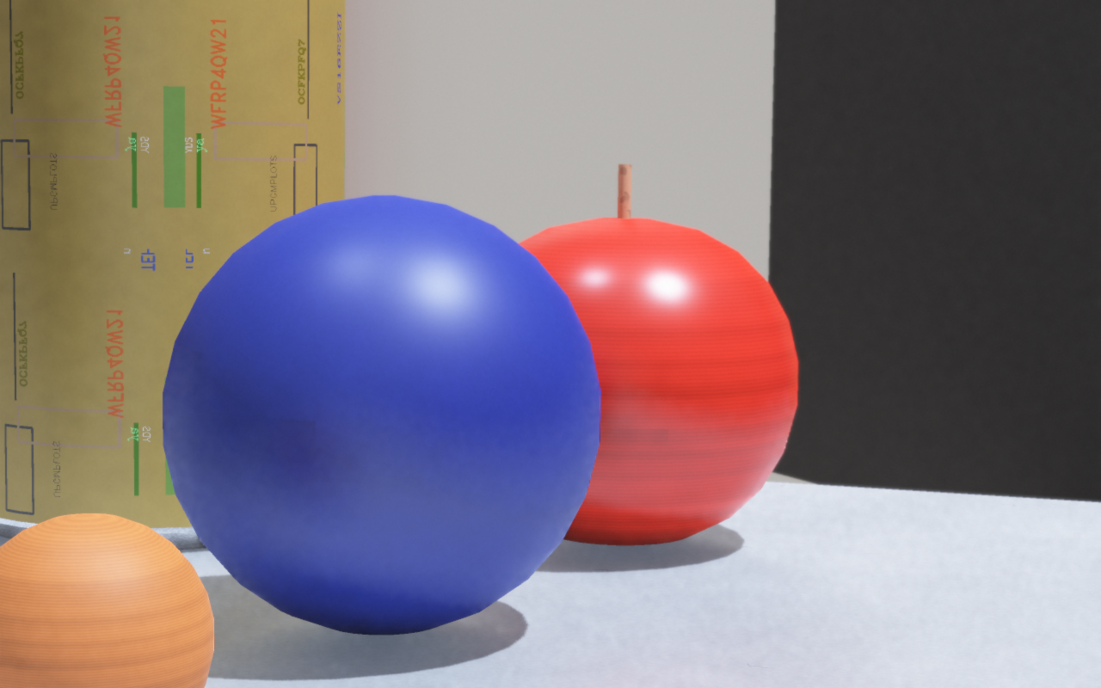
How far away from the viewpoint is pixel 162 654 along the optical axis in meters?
0.221

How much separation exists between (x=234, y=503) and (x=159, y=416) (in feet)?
0.270

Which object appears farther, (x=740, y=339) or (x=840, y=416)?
(x=840, y=416)

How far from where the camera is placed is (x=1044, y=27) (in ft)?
15.425

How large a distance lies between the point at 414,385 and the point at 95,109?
0.363 feet

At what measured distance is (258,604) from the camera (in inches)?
12.40

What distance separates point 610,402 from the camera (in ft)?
1.098

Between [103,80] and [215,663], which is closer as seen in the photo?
[215,663]

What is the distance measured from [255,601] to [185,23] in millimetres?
104

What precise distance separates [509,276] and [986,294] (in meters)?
4.778

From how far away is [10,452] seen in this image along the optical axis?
1.166 ft

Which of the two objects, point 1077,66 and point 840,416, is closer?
point 1077,66

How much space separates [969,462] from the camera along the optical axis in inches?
196.93

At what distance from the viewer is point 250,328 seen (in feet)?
0.888

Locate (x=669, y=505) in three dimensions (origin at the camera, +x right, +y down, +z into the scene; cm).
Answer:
(2.1, 2.9, 34.4)

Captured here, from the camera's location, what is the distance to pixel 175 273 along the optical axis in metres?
0.347

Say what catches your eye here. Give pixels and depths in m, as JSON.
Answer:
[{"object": "ball", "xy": [381, 414], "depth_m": 0.263}]

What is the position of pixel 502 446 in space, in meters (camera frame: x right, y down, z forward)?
(-0.007, 0.014, 0.270)
